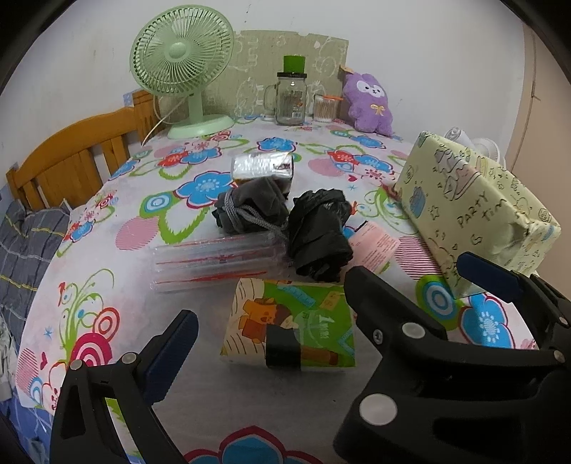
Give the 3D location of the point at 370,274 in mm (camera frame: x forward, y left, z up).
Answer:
(83, -33, -10)

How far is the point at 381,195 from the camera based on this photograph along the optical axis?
26.4cm

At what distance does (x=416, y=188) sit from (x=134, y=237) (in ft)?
1.010

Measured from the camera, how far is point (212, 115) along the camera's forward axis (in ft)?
1.633

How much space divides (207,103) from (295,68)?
0.926ft

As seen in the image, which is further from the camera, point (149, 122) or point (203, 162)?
point (149, 122)

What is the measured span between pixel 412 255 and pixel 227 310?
0.173 metres

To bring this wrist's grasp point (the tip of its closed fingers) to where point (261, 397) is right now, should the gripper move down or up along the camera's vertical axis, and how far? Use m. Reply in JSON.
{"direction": "down", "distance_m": 0.050}

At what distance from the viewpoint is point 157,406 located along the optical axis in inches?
3.53

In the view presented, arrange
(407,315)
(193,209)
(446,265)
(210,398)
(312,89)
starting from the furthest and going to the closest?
1. (312,89)
2. (193,209)
3. (446,265)
4. (210,398)
5. (407,315)

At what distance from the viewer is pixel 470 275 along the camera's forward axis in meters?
0.114

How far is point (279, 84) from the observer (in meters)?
0.409

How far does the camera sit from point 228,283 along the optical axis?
15.7cm

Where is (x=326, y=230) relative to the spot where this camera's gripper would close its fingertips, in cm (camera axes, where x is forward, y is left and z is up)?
(1.8, -2.6, 4.8)

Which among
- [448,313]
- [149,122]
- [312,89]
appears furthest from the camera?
[312,89]

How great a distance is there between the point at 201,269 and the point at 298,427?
0.401ft

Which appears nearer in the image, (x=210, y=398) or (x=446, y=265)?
(x=210, y=398)

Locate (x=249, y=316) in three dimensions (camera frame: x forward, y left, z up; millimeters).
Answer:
(117, 21, -37)

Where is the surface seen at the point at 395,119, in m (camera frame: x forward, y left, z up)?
(0.613, -0.384, 0.464)

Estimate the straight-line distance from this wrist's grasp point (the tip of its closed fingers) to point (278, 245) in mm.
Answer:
55

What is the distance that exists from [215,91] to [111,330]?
63.9 cm

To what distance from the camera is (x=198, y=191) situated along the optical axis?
24.8cm

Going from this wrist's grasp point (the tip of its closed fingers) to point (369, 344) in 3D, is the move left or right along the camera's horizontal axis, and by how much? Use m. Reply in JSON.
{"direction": "right", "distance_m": 0.054}

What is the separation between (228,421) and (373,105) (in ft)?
2.170

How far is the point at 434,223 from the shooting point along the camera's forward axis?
17.9 cm

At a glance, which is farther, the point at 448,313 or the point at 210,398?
the point at 448,313

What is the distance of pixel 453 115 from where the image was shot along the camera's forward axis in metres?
0.585
